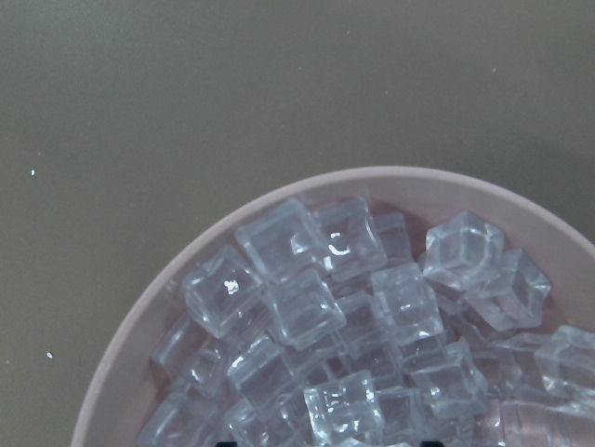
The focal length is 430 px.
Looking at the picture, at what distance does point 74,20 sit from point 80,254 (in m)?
0.132

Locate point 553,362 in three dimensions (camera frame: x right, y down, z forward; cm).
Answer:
(9.7, 5.2, 16.4)

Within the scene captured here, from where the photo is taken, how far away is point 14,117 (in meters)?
0.229

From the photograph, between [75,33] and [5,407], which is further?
[75,33]

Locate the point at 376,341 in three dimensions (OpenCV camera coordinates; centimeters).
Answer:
(3.2, 4.7, 17.5)

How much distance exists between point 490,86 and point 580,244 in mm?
148

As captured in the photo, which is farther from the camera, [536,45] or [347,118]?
[536,45]

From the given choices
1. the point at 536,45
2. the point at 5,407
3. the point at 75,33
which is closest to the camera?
the point at 5,407

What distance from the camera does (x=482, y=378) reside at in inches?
7.25

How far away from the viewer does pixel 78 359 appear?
0.214m

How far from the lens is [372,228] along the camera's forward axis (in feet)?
0.529

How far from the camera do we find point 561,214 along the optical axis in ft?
0.832

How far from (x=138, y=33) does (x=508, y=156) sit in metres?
0.225

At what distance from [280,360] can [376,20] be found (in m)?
0.206

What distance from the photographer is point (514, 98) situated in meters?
0.262

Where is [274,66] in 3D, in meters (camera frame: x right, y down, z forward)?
(-0.013, -0.092, 0.249)

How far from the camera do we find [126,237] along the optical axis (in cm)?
22.5

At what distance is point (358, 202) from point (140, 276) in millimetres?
127

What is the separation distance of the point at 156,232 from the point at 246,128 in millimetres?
75

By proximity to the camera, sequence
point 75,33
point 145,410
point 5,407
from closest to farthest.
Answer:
point 145,410
point 5,407
point 75,33

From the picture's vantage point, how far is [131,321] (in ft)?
0.416

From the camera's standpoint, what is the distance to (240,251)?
0.147m

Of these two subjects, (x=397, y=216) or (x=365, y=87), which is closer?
(x=397, y=216)
